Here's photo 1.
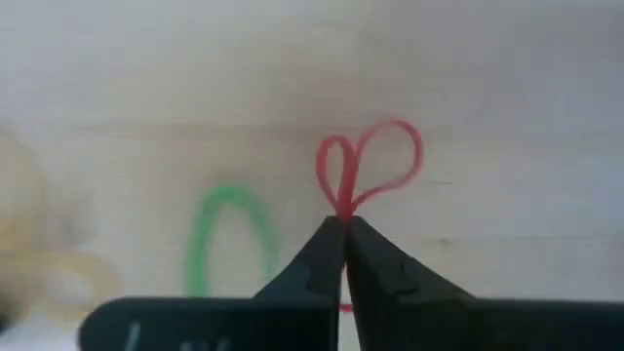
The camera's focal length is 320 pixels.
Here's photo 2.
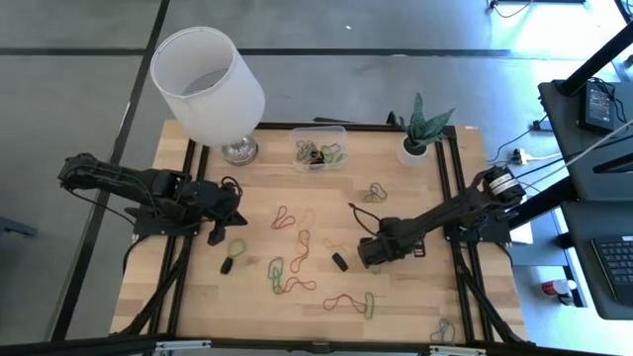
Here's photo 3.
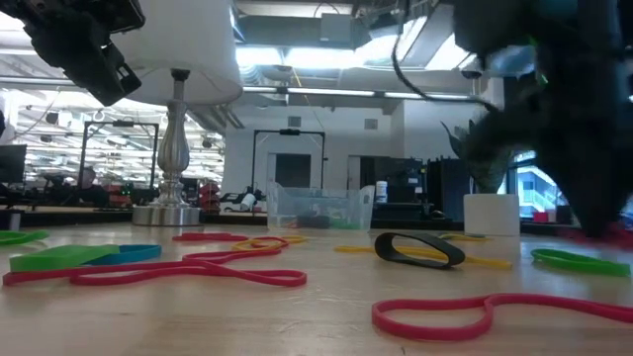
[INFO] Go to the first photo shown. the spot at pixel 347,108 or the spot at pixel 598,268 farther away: The spot at pixel 598,268
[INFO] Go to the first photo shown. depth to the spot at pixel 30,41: 0.100 m
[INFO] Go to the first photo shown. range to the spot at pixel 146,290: 0.131 m
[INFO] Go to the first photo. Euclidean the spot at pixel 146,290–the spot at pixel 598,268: 0.206 m
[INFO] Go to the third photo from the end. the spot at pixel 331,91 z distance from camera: 0.113 m
